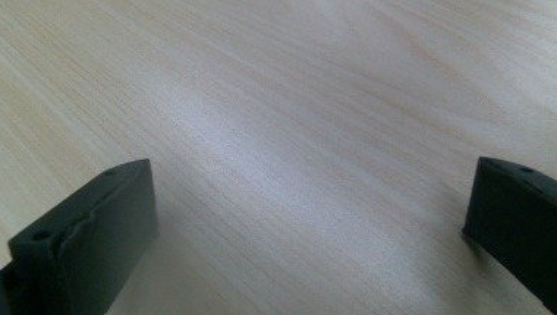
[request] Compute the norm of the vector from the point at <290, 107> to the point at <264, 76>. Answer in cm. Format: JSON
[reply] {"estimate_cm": 1.7}
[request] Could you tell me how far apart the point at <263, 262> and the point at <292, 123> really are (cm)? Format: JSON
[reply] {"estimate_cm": 4.8}
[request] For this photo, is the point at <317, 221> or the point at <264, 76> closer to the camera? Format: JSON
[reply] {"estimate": "point at <317, 221>"}
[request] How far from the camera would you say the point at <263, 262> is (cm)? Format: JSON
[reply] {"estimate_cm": 9.4}
